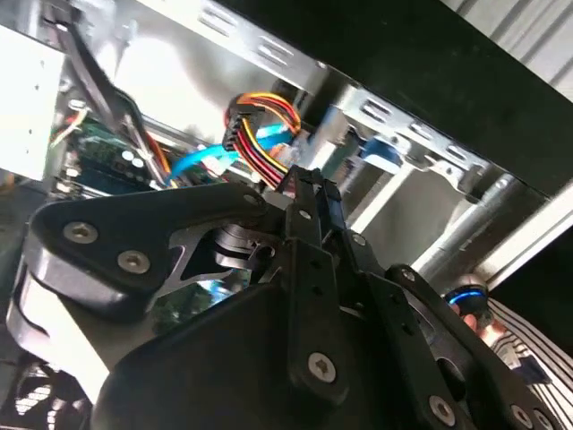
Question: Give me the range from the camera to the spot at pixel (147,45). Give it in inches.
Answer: The depth is 10.8 in.

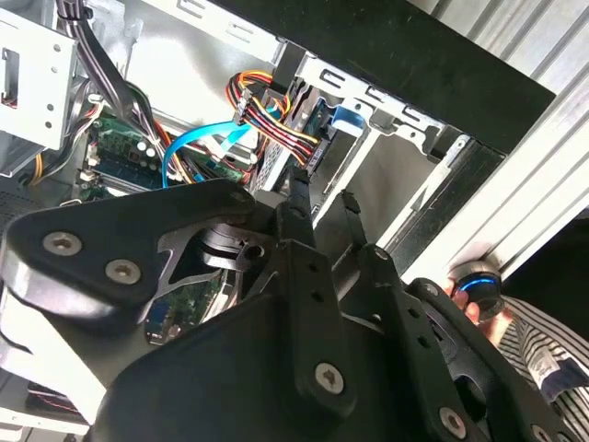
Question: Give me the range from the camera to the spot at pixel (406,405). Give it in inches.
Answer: The depth is 2.8 in.

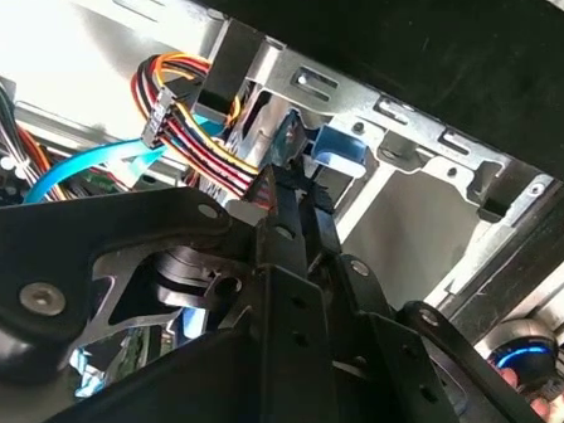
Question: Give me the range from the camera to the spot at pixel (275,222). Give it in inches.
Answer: The depth is 4.8 in.

